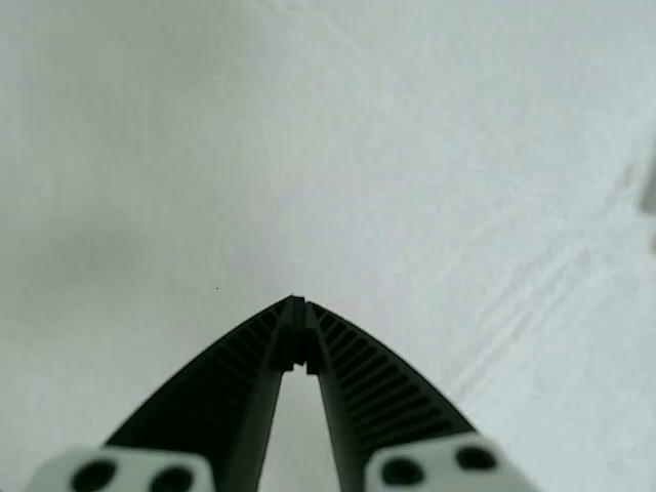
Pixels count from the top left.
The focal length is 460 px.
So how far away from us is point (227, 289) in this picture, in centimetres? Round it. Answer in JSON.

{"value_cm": 23}

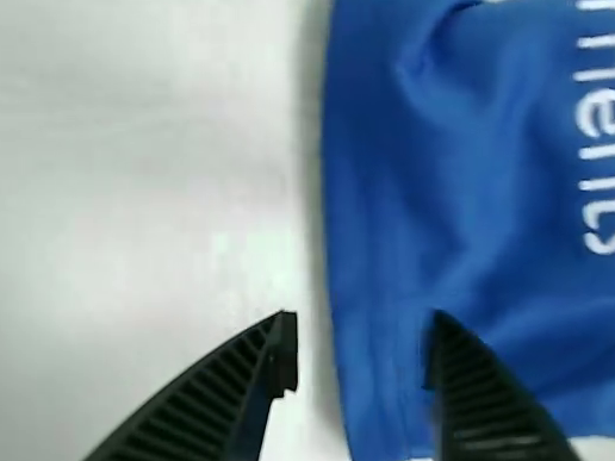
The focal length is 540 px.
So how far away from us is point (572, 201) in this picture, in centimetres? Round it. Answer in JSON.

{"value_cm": 15}

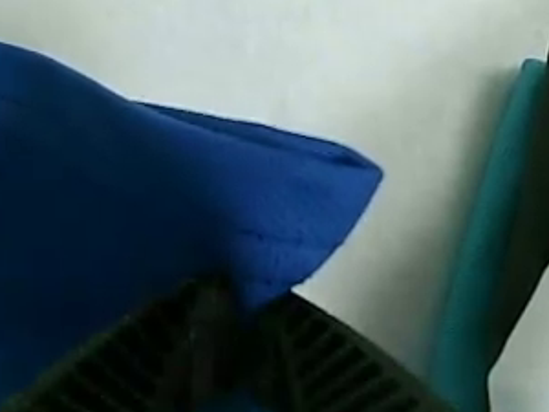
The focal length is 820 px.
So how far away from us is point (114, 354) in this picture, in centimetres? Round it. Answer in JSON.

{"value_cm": 11}

